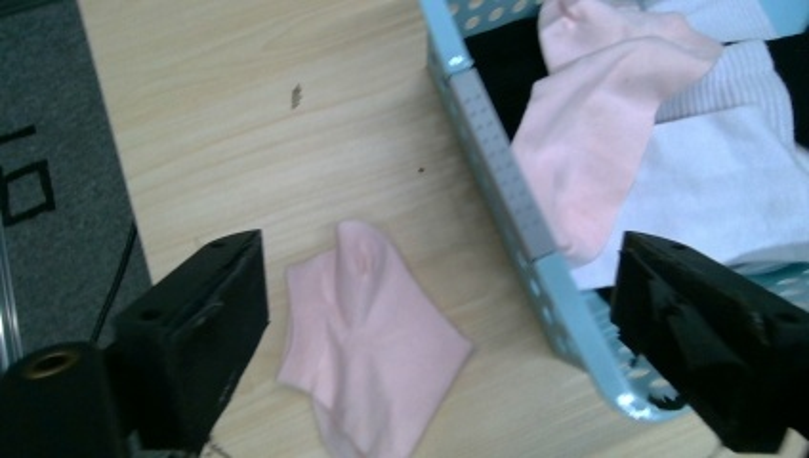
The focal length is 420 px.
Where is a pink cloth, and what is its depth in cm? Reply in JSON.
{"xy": [378, 352], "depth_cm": 22.5}
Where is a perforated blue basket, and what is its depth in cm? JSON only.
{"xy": [571, 310], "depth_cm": 14.7}
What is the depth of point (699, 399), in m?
0.070
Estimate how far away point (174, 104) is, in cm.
25.3
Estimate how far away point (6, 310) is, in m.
0.845
